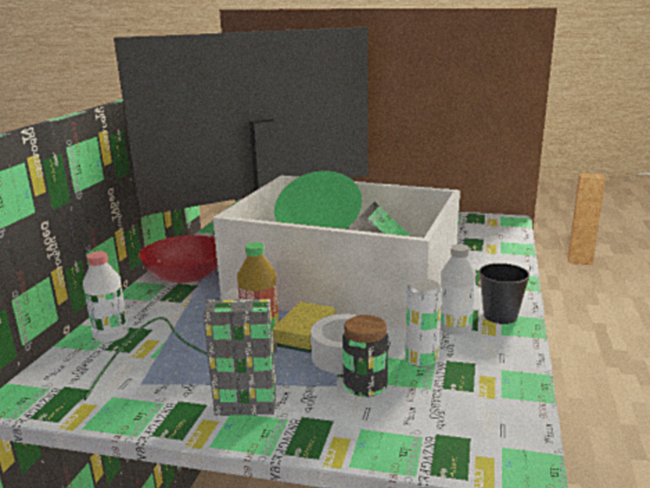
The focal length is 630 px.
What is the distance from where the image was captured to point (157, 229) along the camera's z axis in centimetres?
167.6

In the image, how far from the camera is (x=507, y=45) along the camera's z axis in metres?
1.511

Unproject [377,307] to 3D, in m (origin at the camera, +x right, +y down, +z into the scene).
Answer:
(0.093, 0.111, 1.106)

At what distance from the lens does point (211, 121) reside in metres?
1.400

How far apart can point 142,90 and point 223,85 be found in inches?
6.92

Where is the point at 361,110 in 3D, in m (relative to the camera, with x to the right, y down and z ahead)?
(0.091, -0.335, 1.585)

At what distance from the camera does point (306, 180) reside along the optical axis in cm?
128.8

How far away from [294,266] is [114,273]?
0.306 metres

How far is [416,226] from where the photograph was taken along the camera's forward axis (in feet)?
4.392

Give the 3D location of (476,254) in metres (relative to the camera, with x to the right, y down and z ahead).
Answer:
(0.342, 0.024, 1.411)

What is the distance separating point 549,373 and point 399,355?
235 mm

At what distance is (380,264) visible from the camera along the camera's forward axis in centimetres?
107.4

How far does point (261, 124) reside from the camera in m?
1.432

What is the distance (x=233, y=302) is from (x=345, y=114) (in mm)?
837

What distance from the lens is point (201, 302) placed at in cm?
122.0

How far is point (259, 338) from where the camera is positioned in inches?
33.18

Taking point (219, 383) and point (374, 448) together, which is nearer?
point (374, 448)

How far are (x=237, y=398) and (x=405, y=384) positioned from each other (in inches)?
9.92

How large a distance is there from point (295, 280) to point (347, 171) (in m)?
0.548
